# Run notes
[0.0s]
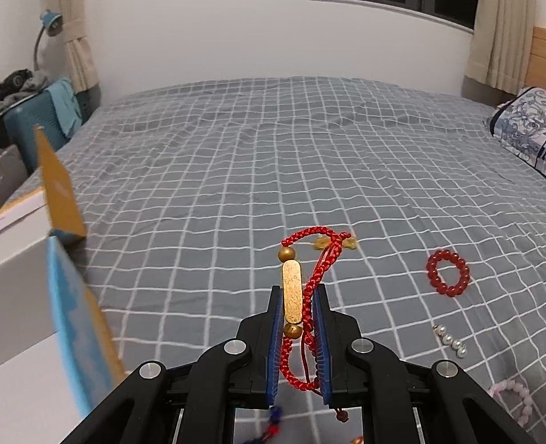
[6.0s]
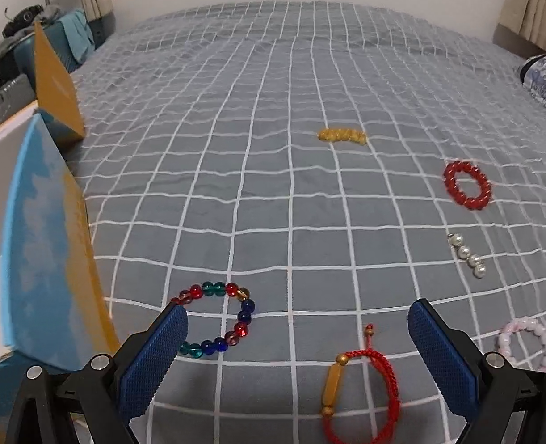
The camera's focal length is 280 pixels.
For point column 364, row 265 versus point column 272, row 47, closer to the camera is point column 364, row 265.
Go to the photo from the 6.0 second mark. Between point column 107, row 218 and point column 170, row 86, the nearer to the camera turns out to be point column 107, row 218.
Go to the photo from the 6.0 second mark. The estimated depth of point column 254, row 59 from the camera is 0.555 metres.
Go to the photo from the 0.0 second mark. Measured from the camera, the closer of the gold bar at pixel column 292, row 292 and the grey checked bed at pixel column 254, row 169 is the gold bar.
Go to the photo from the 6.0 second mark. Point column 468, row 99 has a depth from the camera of 0.450 metres.
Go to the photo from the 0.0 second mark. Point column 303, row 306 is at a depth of 0.114 metres.
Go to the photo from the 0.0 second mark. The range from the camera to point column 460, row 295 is 0.279 metres.
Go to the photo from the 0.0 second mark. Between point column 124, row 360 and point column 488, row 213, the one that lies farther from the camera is point column 488, row 213.
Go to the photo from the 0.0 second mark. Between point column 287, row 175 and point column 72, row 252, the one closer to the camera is point column 72, row 252.
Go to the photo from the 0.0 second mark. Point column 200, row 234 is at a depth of 0.387 metres.
